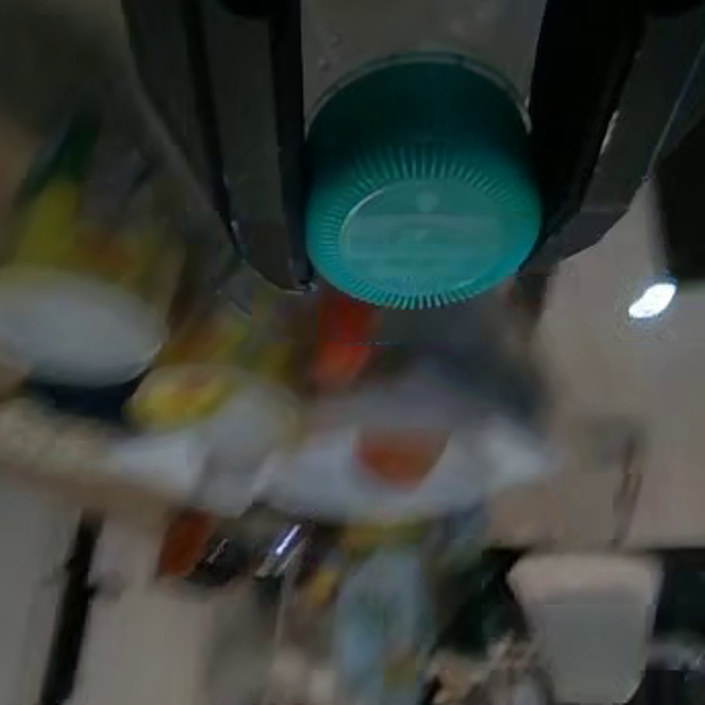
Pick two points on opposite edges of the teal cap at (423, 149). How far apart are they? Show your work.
True size ≈ 2.9 cm
Edge pixels: (423, 56), (423, 306)
Size in the image = 306 − 56 = 250 px
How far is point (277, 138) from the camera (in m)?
0.074
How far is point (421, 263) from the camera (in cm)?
9.4
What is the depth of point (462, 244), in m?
0.091
